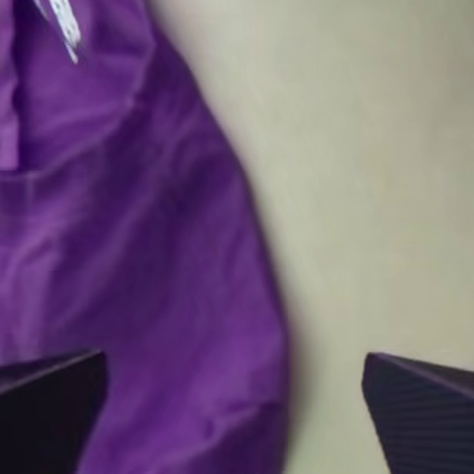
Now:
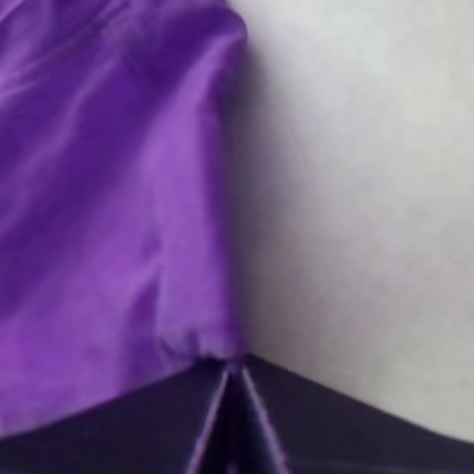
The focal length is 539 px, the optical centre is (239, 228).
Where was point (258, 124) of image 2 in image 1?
[254, 222]
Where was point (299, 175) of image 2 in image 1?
[286, 258]
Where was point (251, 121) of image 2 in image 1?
[248, 219]
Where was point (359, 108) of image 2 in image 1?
[325, 208]
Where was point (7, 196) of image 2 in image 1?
[73, 286]
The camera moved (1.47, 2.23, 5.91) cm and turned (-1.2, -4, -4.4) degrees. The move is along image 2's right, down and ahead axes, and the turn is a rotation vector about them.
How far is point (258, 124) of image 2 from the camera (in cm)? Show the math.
Same point in image 1: (254, 222)
Lens distortion: small
Without the rotation = (254, 222) rotated by (1.2, 4, 4.4) degrees = (293, 213)
Parallax in y = 213 − 124 = 89 px
Pixels from centre = 213 − 228 = -15 px
Depth = (focal length × move down − pixels from centre × move ahead) ÷ parallax = (539 × 2.23 − (-15) × 5.91) ÷ 89 = (1201.97 − (-88.65)) ÷ 89 = 1290.62 ÷ 89 = 14.5 cm
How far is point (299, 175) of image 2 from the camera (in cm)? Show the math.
Same point in image 1: (286, 258)
Lens distortion: small
Without the rotation = (286, 258) rotated by (1.2, 4, 4.4) degrees = (322, 252)
Parallax in y = 252 − 175 = 77 px
Pixels from centre = 252 − 228 = 24 px
Depth = (focal length × move down − pixels from centre × move ahead) ÷ parallax = (539 × 2.23 − 24 × 5.91) ÷ 77 = (1201.97 − 141.84) ÷ 77 = 1060.13 ÷ 77 = 13.8 cm
